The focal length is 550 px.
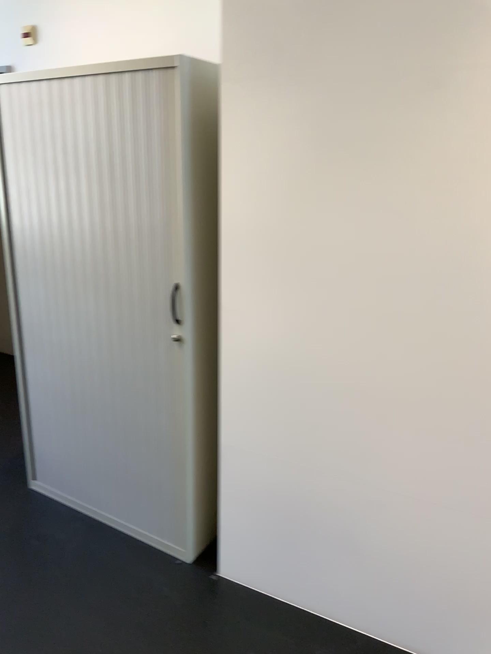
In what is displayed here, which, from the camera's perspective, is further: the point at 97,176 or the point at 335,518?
the point at 97,176

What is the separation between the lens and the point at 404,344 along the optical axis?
5.26 ft

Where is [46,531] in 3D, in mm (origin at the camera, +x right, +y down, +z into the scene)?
(-865, 923, 2379)

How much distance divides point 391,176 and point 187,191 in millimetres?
695

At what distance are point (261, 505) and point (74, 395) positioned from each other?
0.97 meters

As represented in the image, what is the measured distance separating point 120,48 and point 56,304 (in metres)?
1.15

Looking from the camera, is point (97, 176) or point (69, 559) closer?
point (97, 176)

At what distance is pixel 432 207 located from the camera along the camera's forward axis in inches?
58.0

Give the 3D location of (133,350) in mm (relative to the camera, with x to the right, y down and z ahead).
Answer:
(-436, 118, 2133)

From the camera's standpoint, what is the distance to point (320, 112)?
156 cm

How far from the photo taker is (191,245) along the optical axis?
6.35 feet

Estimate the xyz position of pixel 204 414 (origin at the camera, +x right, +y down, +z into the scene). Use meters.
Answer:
(-0.16, 0.38, 2.18)

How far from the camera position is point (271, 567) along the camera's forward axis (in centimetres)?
204

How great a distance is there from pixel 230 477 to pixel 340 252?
0.94 m

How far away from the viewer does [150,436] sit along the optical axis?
2193 mm

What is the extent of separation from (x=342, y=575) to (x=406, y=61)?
1630 millimetres

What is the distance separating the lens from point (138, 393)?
2.17m

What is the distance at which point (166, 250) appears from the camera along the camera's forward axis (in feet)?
6.29

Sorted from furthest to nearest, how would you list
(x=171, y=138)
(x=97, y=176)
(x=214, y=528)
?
(x=214, y=528) → (x=97, y=176) → (x=171, y=138)

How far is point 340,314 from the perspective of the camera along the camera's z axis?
5.51ft

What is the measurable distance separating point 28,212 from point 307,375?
1.37 m

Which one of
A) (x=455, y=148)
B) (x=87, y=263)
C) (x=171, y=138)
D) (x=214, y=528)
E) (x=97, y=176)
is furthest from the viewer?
(x=214, y=528)

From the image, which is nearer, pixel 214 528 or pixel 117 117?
pixel 117 117
